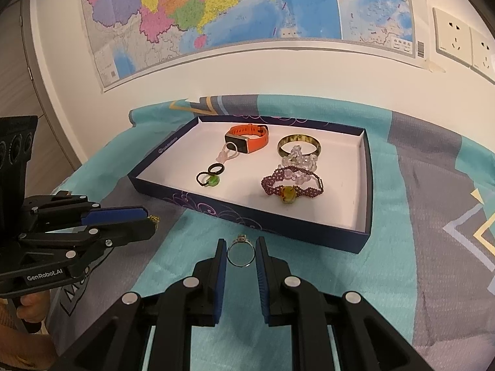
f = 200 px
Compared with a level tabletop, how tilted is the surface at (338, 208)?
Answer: 1 degree
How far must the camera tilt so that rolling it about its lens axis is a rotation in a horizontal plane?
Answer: 48 degrees
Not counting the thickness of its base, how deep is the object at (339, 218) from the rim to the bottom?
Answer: 0.029 metres
